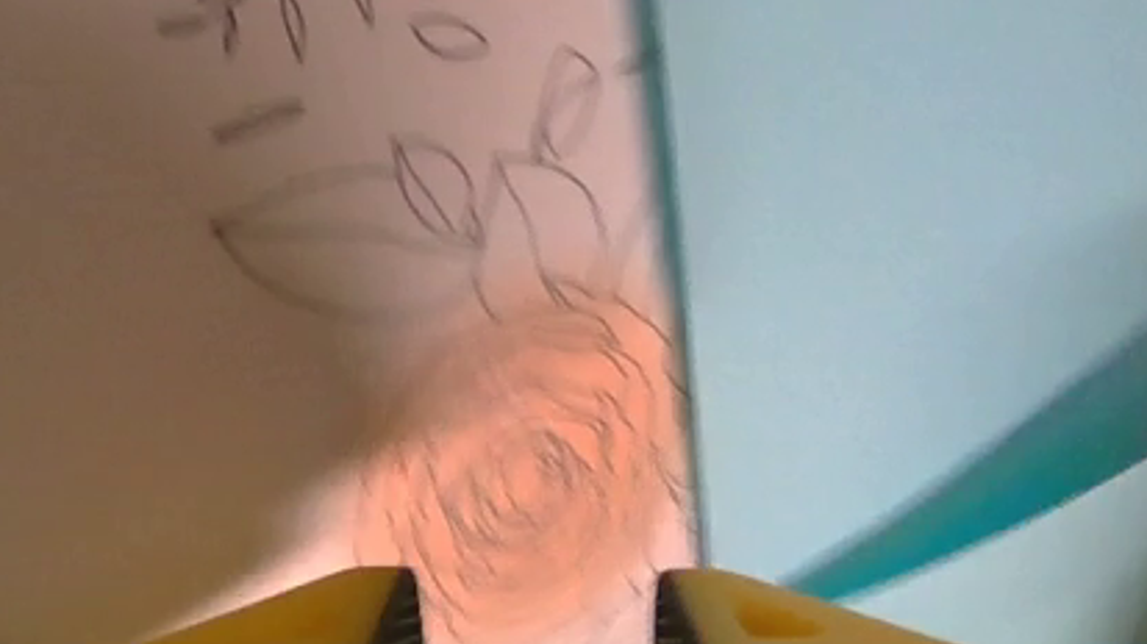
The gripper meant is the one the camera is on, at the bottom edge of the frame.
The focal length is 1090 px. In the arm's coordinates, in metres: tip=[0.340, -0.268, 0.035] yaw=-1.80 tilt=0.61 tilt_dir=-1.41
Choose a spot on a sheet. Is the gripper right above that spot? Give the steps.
Sheet: pixel (953, 81)
Where the gripper would land: (435, 525)
Error right in the image ≈ 0.075 m
Error up in the image ≈ 0.040 m
Image right, in the arm's axes = (cos(yaw), sin(yaw)) = (cos(-1.80), sin(-1.80)) = (-0.227, -0.974)
Image up, in the arm's axes = (-sin(yaw), cos(yaw)) = (0.974, -0.227)
Move = error right × image right + error up × image up = 0.075 × (-0.227, -0.974) + 0.040 × (0.974, -0.227) = (0.022, -0.082) m
New position = tip + move = (0.340, -0.268) + (0.022, -0.082) = (0.362, -0.350) m
Length of the move = √(0.022² + (-0.082)²) = 0.085 m
Lined up (within 0.02 m)? 0.085 ≥ 0.02, so no
